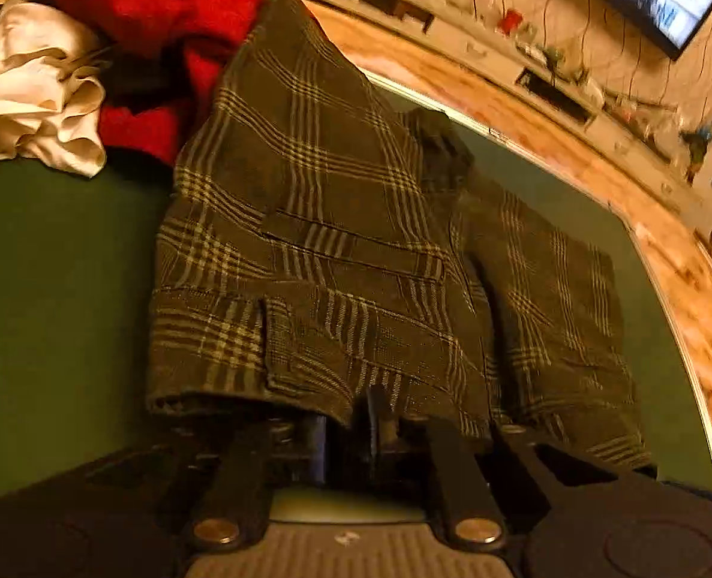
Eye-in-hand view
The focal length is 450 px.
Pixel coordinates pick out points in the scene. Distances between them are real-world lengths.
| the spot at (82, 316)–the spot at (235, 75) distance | 14 cm |
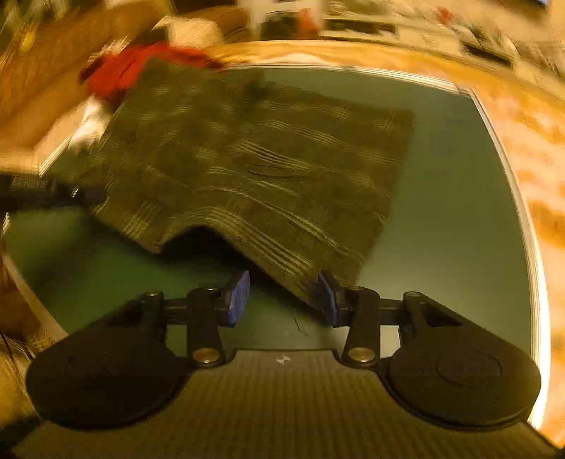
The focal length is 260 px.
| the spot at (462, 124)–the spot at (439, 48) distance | 163 cm |
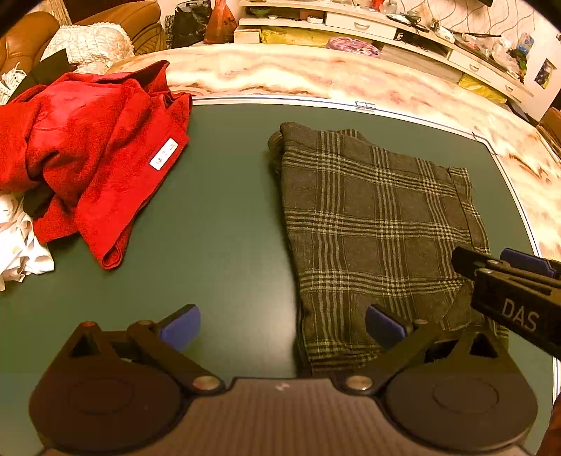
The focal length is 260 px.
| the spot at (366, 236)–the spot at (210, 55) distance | 49 cm |
